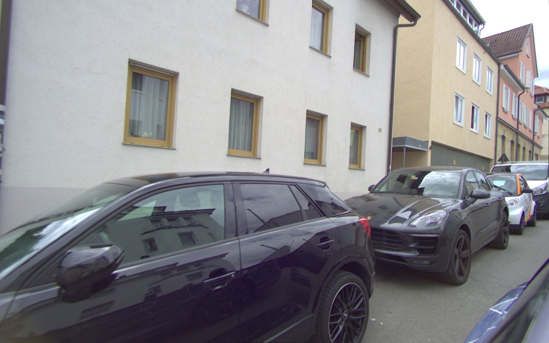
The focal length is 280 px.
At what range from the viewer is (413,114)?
42.7 ft

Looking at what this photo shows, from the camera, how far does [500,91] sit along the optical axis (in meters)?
19.0

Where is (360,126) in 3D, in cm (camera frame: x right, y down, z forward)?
(285, -128, 902)

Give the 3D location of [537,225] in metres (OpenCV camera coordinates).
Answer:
(7.71, 1.58, 8.19)

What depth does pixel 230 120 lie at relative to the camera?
628cm

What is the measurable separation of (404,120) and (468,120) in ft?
15.6

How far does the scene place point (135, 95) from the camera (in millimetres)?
4904

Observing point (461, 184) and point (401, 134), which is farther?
point (401, 134)

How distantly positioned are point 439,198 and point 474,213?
0.65m

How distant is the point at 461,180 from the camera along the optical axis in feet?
15.4

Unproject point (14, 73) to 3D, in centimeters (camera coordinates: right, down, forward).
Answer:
(-338, -120, 374)

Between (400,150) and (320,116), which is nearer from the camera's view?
(320,116)

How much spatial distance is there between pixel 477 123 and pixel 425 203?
1628 cm

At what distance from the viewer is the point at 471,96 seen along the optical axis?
51.1 feet

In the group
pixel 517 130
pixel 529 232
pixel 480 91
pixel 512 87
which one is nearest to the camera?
pixel 529 232

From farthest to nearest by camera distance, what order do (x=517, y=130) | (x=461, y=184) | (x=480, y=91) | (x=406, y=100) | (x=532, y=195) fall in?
1. (x=517, y=130)
2. (x=480, y=91)
3. (x=406, y=100)
4. (x=532, y=195)
5. (x=461, y=184)

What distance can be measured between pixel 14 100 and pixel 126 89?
4.72 feet

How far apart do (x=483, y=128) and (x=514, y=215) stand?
12414mm

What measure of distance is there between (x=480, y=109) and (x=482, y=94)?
93 cm

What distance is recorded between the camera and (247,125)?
6.54m

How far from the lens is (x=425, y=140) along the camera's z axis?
12169 millimetres

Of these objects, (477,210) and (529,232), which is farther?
(529,232)

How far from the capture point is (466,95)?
14.9m
